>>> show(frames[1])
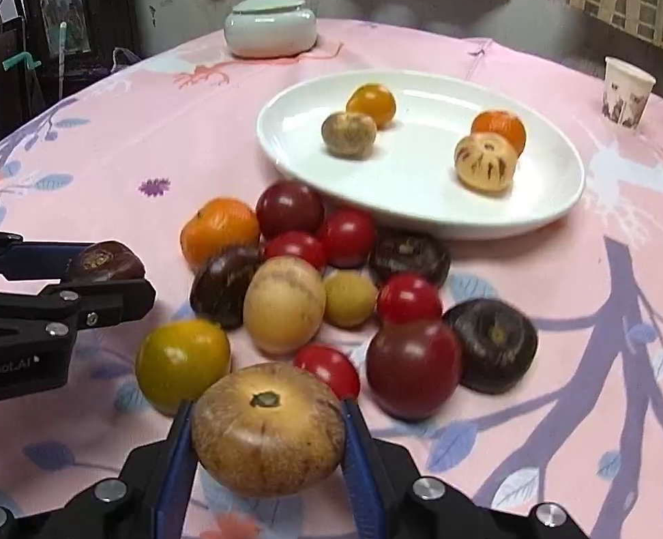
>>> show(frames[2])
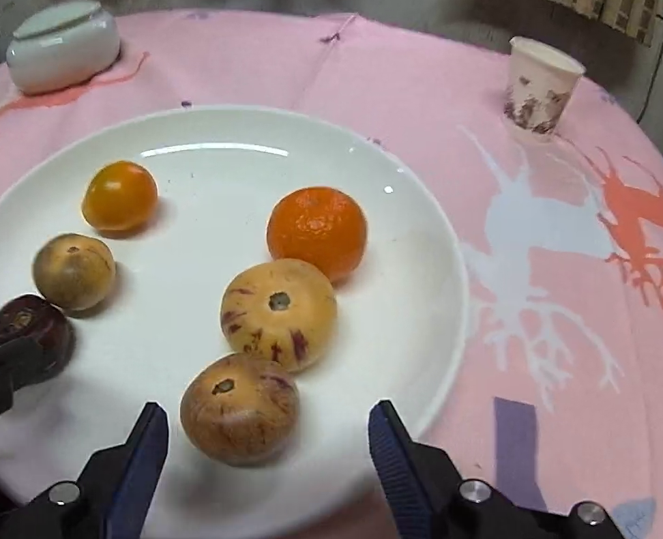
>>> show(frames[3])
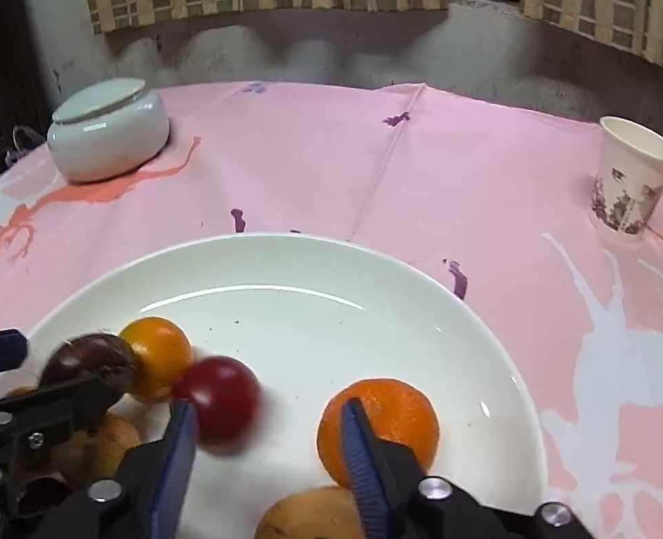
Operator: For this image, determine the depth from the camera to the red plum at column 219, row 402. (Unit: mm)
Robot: The distance between the lens and the red plum at column 219, row 402 is 152 mm.
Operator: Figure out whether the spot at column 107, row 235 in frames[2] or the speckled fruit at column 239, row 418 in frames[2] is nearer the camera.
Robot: Of the two, the speckled fruit at column 239, row 418 in frames[2] and the spot at column 107, row 235 in frames[2], the one nearest the camera is the speckled fruit at column 239, row 418 in frames[2].
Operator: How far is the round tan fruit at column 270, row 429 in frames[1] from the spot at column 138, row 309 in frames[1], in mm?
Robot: The round tan fruit at column 270, row 429 in frames[1] and the spot at column 138, row 309 in frames[1] are 98 mm apart.
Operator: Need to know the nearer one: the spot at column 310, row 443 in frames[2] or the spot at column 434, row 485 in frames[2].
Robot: Between the spot at column 310, row 443 in frames[2] and the spot at column 434, row 485 in frames[2], the one that comes first in depth is the spot at column 434, row 485 in frames[2].
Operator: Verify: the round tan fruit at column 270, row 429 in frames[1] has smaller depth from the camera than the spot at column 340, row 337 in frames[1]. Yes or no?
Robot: Yes.
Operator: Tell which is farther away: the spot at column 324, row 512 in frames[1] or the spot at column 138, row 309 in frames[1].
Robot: In terms of distance to the camera, between the spot at column 324, row 512 in frames[1] and the spot at column 138, row 309 in frames[1] the larger belongs to the spot at column 138, row 309 in frames[1].
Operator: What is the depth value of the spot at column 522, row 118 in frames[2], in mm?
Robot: Relative to the camera, the spot at column 522, row 118 in frames[2] sits at a depth of 344 mm.
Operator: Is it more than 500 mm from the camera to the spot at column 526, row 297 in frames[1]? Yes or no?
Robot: No.
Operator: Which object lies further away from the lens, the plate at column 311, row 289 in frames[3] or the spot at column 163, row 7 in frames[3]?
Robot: Of the plate at column 311, row 289 in frames[3] and the spot at column 163, row 7 in frames[3], the one with the larger depth is the spot at column 163, row 7 in frames[3].
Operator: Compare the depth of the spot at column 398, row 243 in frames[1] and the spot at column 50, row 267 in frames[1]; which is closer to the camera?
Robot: Comparing the spot at column 398, row 243 in frames[1] with the spot at column 50, row 267 in frames[1], the nearer to the camera is the spot at column 50, row 267 in frames[1].
